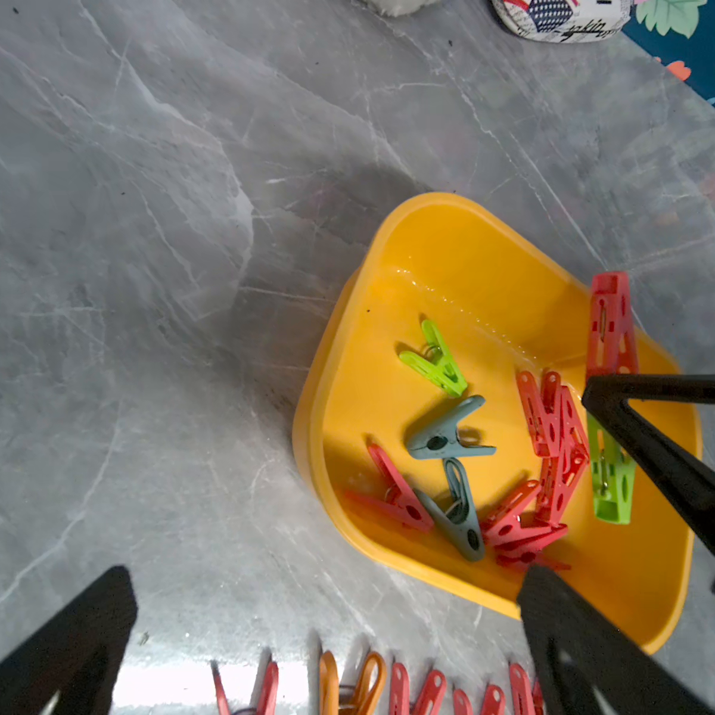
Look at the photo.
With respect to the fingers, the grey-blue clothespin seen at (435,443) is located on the right.
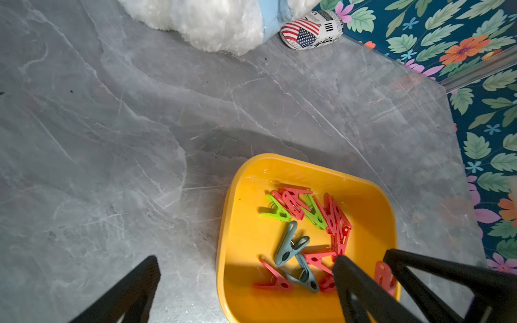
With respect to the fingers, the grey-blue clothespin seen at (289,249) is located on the right.
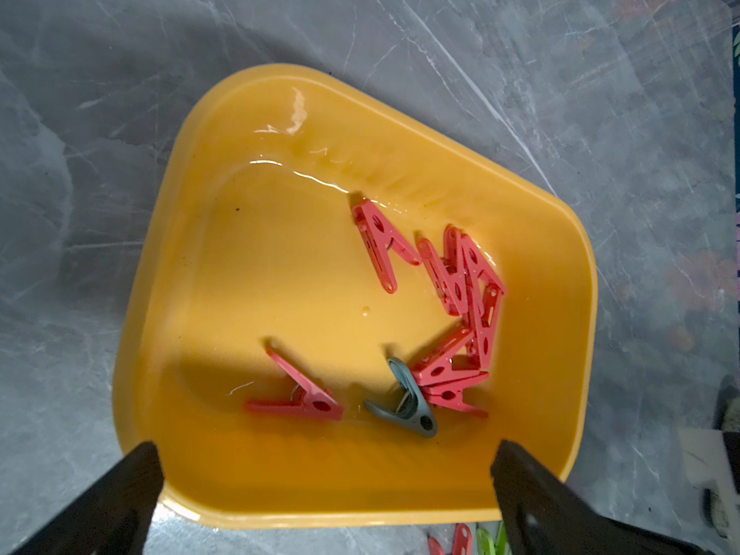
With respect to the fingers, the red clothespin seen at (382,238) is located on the right.
